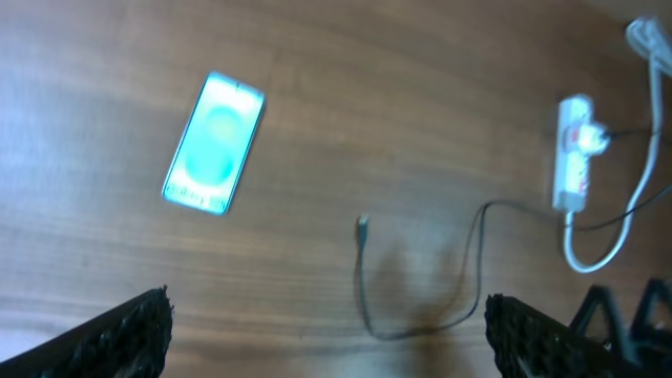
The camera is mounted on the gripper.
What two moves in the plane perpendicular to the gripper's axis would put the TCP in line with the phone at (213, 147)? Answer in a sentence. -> To center the phone at (213, 147) on the tool axis, the gripper moves 13.9 centimeters to the left and 5.4 centimeters down.
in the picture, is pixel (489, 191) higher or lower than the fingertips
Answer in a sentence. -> Pixel (489, 191) is higher in the picture.
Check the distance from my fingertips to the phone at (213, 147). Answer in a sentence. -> The phone at (213, 147) sits 33.1 centimeters from the gripper's fingertips.
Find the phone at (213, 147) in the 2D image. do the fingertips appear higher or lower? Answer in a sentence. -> The fingertips are lower in the 2D image.
